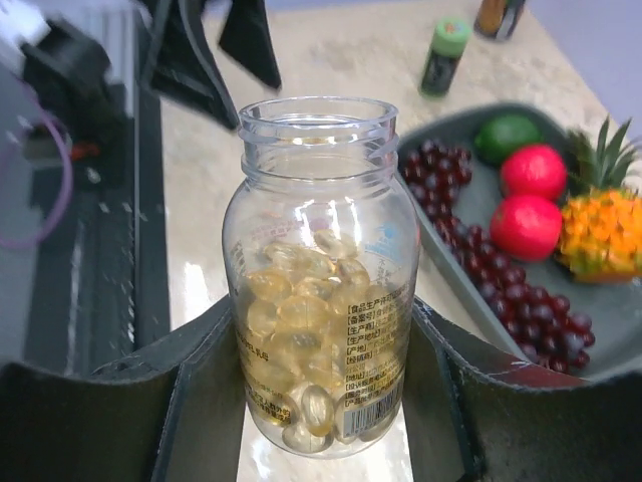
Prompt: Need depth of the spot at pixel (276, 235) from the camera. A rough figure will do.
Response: 4 inches

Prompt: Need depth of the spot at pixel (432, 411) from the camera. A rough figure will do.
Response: 4 inches

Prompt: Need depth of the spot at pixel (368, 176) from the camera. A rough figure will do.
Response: 3 inches

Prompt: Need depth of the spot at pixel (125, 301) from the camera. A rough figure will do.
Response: 18 inches

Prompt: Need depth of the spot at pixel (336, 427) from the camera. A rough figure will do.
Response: 4 inches

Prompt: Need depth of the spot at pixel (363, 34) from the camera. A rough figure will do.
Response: 28 inches

